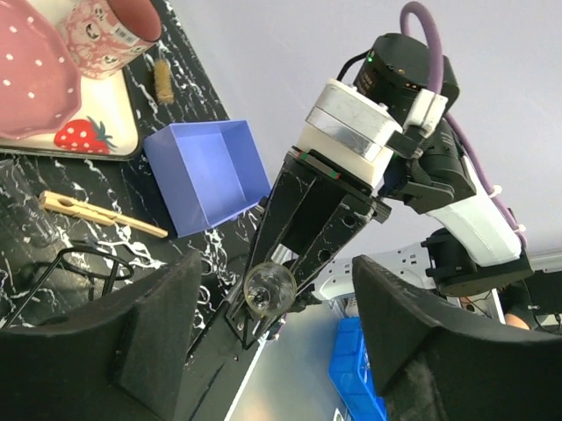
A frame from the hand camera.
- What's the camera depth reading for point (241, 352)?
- around 613 mm
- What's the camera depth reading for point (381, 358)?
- around 103 mm
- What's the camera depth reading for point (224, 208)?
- around 673 mm
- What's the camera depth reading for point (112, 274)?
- around 420 mm
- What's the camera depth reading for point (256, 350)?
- around 648 mm
